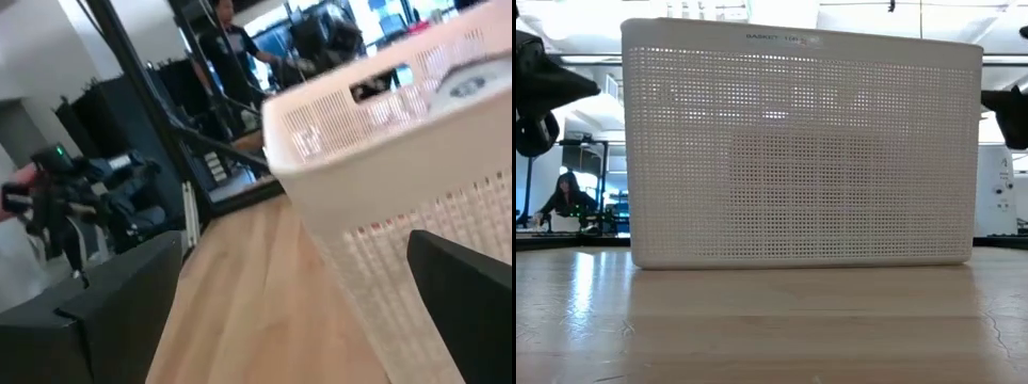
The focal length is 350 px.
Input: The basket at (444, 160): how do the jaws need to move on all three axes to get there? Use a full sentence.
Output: The three-part move needed to put the fingertips on the basket at (444, 160) is 4.5 cm right, 2.6 cm up and 1.2 cm forward.
